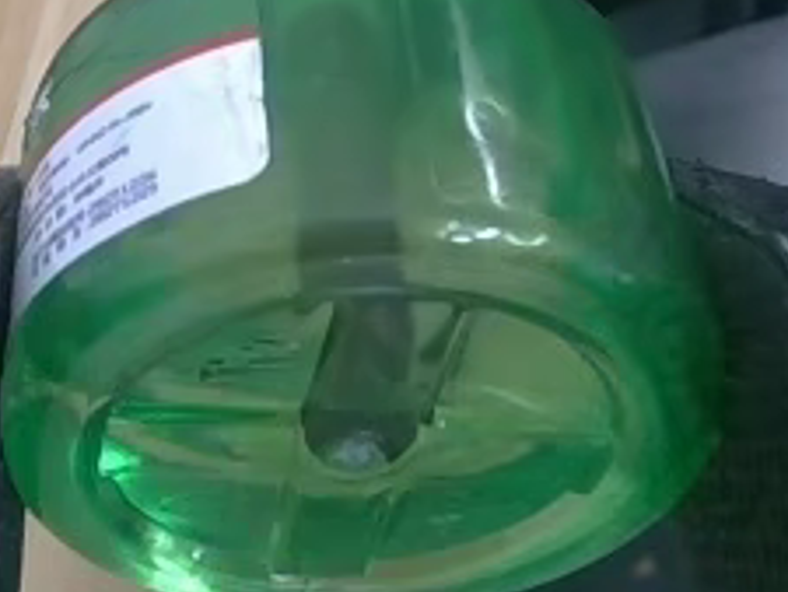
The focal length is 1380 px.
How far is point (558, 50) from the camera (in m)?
0.09
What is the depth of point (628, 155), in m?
0.08
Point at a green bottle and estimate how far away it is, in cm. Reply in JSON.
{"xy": [365, 338], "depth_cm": 7.6}
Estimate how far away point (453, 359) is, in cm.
7.7
